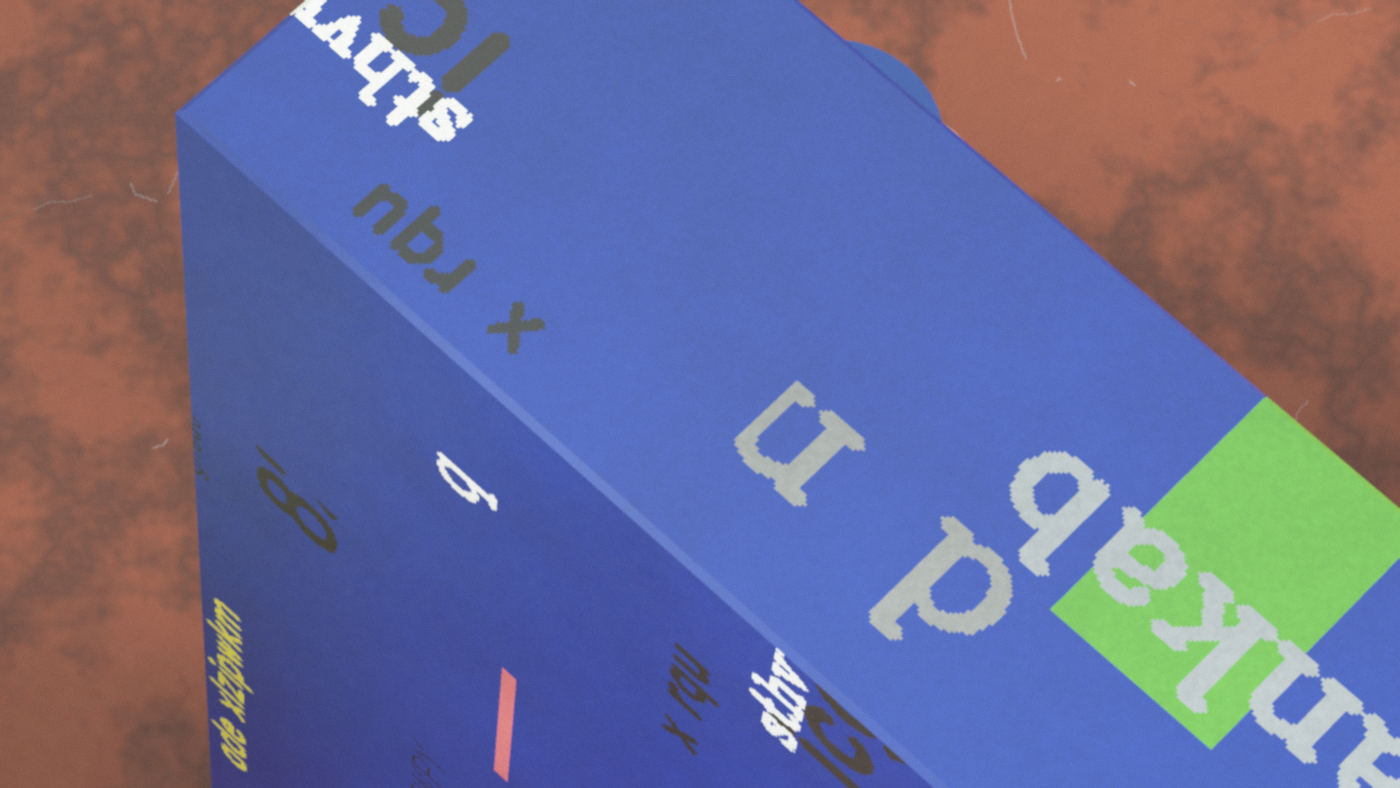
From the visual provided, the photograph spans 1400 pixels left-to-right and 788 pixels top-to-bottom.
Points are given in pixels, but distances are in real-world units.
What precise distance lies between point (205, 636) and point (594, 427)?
14.8 cm

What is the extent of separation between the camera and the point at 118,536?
31.90 inches

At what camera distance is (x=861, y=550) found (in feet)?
1.681

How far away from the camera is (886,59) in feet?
2.326

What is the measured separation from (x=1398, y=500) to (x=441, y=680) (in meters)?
0.274

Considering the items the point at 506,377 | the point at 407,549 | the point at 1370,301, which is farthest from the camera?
the point at 1370,301

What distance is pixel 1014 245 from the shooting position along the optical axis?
528 mm

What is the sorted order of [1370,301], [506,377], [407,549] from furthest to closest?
[1370,301] → [407,549] → [506,377]

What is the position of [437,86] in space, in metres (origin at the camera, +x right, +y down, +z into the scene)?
(-0.027, -0.032, 0.532)

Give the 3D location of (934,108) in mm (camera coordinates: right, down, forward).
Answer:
(32, -39, 706)

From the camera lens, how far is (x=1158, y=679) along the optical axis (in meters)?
0.508

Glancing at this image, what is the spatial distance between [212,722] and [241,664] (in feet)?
0.100

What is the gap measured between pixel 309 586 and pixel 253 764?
0.250 ft

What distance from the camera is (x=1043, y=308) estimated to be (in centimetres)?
52.5

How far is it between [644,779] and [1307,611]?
0.285ft

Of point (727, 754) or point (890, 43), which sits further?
point (890, 43)

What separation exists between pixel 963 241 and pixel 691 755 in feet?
0.209

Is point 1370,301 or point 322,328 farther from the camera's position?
point 1370,301

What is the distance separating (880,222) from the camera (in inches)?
20.80

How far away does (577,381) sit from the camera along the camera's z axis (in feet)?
1.700

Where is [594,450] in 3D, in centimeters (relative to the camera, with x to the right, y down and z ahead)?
(-1.1, 0.6, 51.5)

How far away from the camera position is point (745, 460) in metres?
0.516
